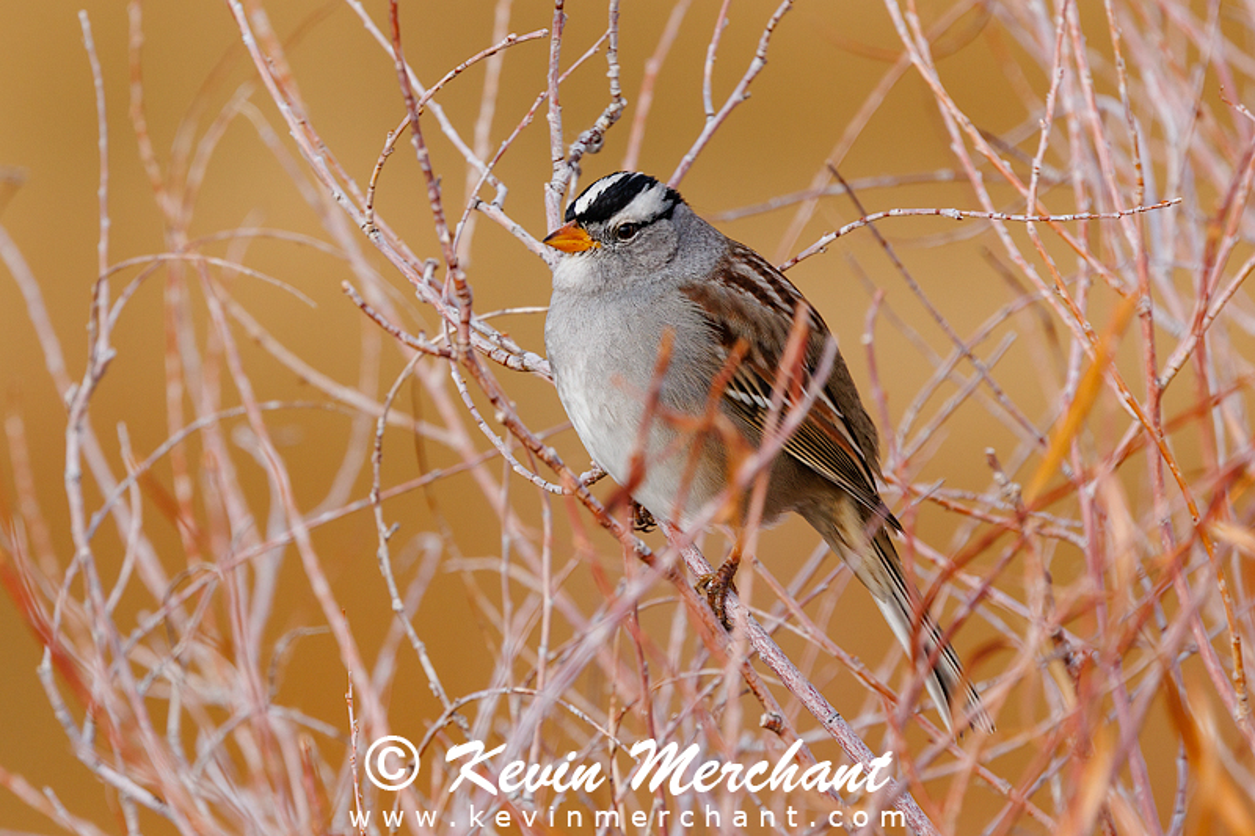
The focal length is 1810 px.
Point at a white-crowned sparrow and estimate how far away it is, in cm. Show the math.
Location: (709, 327)
Endpoints: (568, 209), (987, 726)
Apparent size = √((987 - 568)² + (726 - 209)²) = 665 px
True size ≈ 14.8 cm
Depth = focal length · true size / apparent size = 1810 · 14.8 / 665 = 40.3 cm
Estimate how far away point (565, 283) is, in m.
0.402
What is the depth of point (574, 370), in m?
0.389
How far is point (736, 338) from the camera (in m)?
0.403
